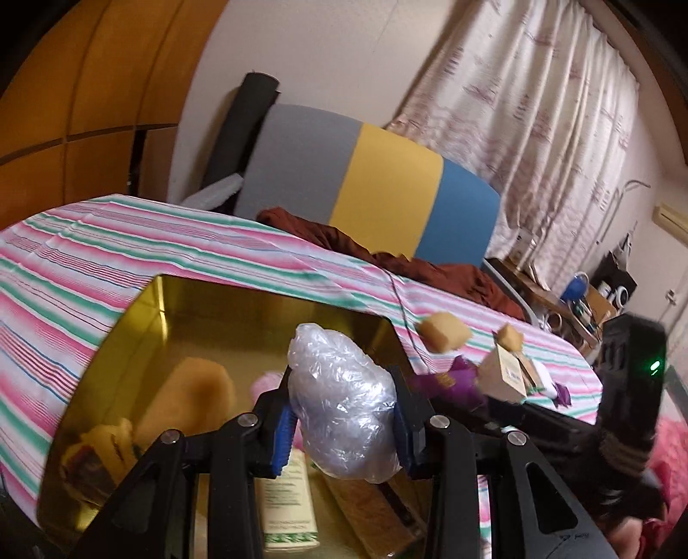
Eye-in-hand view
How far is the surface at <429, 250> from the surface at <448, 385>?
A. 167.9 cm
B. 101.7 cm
B.

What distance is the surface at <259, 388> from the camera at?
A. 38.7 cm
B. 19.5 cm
B.

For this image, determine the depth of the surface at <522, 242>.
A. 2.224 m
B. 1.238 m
B.

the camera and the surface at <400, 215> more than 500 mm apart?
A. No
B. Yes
B.

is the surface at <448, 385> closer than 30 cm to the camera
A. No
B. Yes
B.

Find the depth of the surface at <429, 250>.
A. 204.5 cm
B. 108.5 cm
B.

